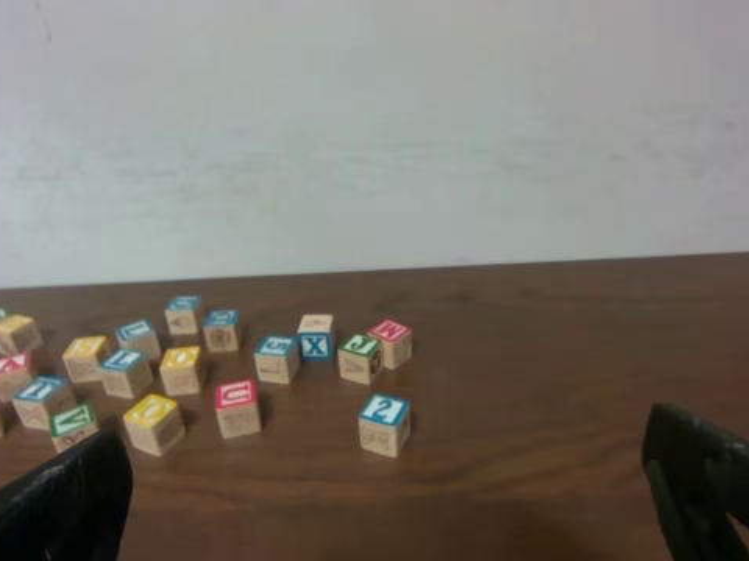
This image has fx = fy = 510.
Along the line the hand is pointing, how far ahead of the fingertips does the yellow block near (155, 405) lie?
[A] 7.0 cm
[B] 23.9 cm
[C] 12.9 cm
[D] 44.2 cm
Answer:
B
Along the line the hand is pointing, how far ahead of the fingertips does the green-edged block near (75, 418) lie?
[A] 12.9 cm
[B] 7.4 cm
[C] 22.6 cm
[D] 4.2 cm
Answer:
C
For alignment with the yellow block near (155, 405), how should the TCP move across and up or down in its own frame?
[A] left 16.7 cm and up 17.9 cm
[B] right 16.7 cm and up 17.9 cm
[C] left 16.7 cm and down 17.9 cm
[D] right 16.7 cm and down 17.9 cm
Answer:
C
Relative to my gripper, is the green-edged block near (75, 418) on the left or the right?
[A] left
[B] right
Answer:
A
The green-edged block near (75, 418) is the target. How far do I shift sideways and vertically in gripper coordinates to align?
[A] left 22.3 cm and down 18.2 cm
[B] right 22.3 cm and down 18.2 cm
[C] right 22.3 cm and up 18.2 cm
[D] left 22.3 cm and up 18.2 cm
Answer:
A
